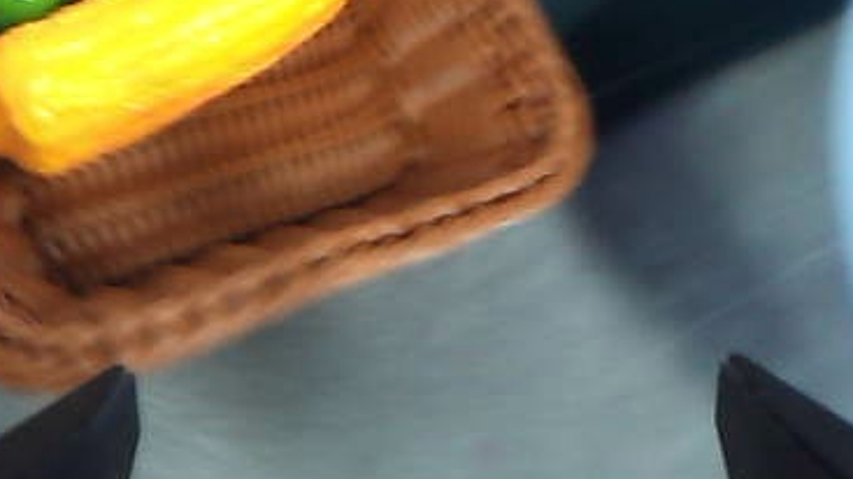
[request] Left/right offset of the corn with respect to the end effector, in mm? Positive means left.
[reply] 81
[request] Left/right offset of the basket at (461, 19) with respect to the end effector, in mm? Positive means left.
[reply] -9
[request] Question for the scene: gripper goes 400 mm ahead in its facing direction — is the basket still beyond it? Write 1 for yes and 0 for no.
[reply] 0
[request] How far forward is the corn, measured from the fingertips along where the gripper points, in mm?
[reply] 194
